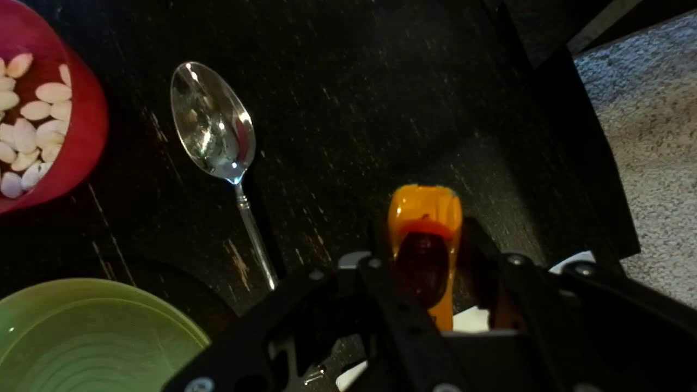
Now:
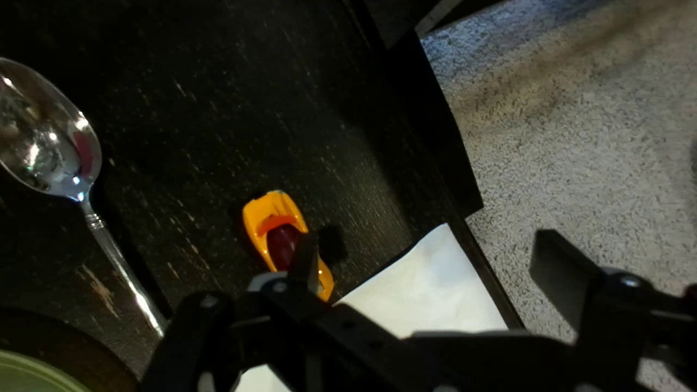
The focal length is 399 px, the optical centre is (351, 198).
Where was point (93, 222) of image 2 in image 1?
[242, 203]
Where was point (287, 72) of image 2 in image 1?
[424, 78]
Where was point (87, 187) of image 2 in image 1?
[241, 172]
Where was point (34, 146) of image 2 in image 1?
[207, 133]
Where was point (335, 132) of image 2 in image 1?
[467, 139]
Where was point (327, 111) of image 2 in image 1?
[461, 118]
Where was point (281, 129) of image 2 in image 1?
[413, 133]
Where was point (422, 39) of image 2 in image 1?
[576, 59]
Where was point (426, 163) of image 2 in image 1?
[569, 180]
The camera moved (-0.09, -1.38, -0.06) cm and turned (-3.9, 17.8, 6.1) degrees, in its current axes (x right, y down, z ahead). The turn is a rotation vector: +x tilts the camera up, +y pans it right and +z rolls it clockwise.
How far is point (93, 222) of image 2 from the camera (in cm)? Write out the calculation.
In image 1: (242, 203)
Lens distortion: small
Corrected for the turn = (242, 203) rotated by (3.9, -17.8, -6.1) degrees = (91, 195)
Disparity in y = 195 - 222 = -27 px
Pixels from centre = 195 - 198 = -3 px
Depth = (focal length · move down - pixels from centre · move ahead) / disparity = (399 · (-1.38) - (-3) · (-0.06)) / (-27) = (-550.62 - 0.18) / (-27) = -550.8 / (-27) = 20.4 cm
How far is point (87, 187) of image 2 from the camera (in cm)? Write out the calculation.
In image 1: (241, 172)
Lens distortion: small
Corrected for the turn = (241, 172) rotated by (3.9, -17.8, -6.1) degrees = (84, 159)
Disparity in y = 159 - 187 = -28 px
Pixels from centre = 159 - 198 = -39 px
Depth = (focal length · move down - pixels from centre · move ahead) / disparity = (399 · (-1.38) - (-39) · (-0.06)) / (-28) = (-550.62 - 2.34) / (-28) = -552.96 / (-28) = 19.7 cm
